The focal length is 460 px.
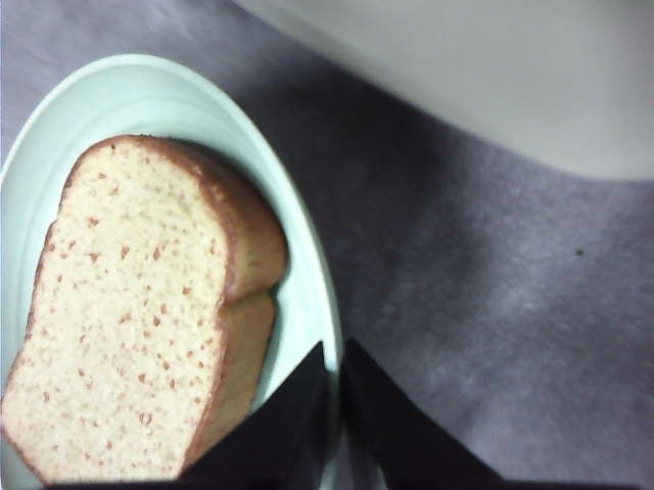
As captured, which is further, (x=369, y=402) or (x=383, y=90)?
(x=383, y=90)

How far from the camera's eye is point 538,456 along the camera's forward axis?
0.139m

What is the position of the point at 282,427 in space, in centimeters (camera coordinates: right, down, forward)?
(-0.9, 3.2, 8.0)

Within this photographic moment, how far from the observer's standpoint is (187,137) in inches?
6.19

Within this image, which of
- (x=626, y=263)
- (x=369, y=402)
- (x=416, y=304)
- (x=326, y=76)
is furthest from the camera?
(x=326, y=76)

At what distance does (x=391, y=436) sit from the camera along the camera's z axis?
0.076 metres

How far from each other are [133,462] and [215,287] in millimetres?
70

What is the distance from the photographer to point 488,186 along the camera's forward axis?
6.25 inches

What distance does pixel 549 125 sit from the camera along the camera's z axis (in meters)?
0.148

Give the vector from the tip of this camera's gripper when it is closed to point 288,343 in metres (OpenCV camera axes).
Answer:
(-0.015, 0.001, 0.020)

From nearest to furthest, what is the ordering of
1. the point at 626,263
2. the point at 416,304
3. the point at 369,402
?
the point at 369,402 < the point at 626,263 < the point at 416,304

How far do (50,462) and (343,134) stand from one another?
0.565ft

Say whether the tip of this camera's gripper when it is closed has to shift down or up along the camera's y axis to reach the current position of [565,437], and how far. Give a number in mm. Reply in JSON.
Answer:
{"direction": "down", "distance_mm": 28}

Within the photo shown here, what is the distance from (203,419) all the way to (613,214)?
14.2 cm

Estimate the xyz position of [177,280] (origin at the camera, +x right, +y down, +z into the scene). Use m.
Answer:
(-0.051, 0.012, 0.150)

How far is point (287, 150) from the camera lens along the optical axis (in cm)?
19.3

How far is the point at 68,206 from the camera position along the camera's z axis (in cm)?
17.3

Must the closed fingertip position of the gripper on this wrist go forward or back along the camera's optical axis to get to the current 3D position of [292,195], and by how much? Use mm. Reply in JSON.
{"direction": "back", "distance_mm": 17}

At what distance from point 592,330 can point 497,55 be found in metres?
0.095

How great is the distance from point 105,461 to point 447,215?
0.486 ft

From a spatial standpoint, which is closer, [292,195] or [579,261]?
[292,195]

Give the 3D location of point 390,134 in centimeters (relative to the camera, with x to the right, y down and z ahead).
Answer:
(2.1, -4.2, 17.6)

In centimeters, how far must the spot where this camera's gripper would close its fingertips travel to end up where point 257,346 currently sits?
3.6

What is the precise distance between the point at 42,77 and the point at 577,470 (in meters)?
0.325

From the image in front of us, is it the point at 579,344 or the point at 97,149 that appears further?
the point at 97,149

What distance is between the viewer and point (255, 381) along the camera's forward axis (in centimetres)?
15.2

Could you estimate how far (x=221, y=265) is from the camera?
0.140 metres
